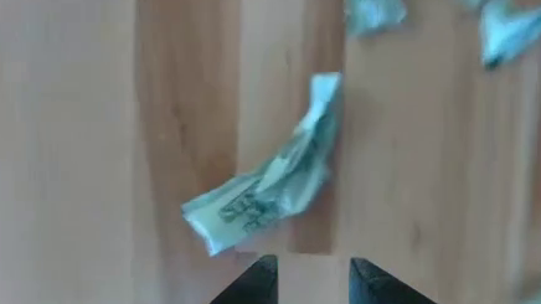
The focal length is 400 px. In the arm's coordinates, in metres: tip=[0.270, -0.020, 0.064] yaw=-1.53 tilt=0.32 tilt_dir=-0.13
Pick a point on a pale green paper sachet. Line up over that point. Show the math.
Pale green paper sachet: pixel (269, 194)
Where the gripper would land: (296, 248)
Gap right in the image ~ -0.012 m
Gap up in the image ~ 0.025 m
Image right, in the arm's axes = (cos(yaw), sin(yaw)) = (cos(-1.53), sin(-1.53)) = (0.041, -0.999)
Image up, in the arm's axes = (-sin(yaw), cos(yaw)) = (0.999, 0.041)
Move = gap right * image right + gap up * image up = -0.012 * (0.041, -0.999) + 0.025 * (0.999, 0.041) = (0.024, 0.013) m
Target = tip + move = (0.270, -0.020) + (0.024, 0.013) = (0.294, -0.007) m
Distance to move = sqrt(0.024**2 + 0.013**2) = 0.027 m
Lined up before the move (within 0.02 m)? 0.027 >= 0.02, so no
